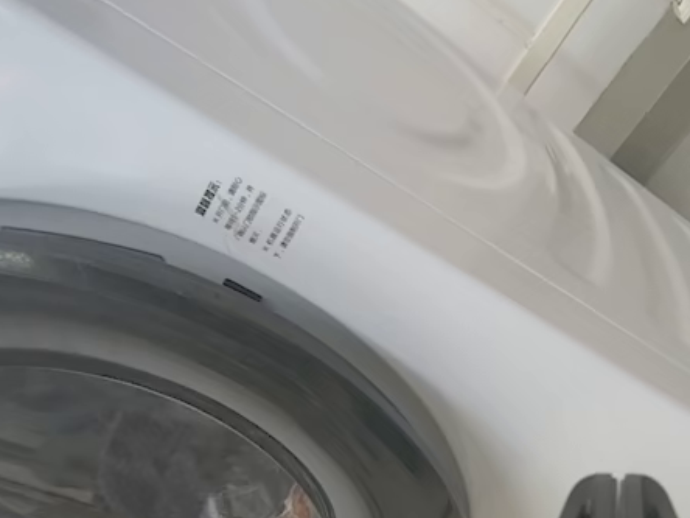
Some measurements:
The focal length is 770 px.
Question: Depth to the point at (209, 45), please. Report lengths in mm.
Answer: That's 454mm.

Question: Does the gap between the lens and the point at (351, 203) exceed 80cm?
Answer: no

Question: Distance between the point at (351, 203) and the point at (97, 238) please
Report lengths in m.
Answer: approx 0.12m

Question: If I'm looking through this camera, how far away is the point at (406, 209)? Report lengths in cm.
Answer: 43cm from the camera.

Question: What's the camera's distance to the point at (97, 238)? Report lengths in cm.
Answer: Depth: 41cm.

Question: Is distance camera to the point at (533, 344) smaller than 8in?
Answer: no

